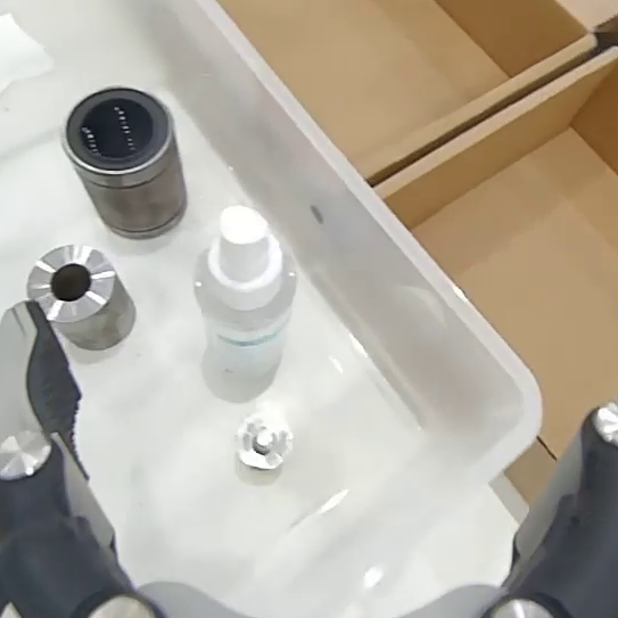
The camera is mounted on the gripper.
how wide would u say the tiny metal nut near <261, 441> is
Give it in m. 0.028
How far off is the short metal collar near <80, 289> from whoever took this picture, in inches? 10.1
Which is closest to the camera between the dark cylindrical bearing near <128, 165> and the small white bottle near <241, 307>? small white bottle
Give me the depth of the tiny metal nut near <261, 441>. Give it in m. 0.270
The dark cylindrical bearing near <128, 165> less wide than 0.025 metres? No
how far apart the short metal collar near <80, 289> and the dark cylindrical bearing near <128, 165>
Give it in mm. 63
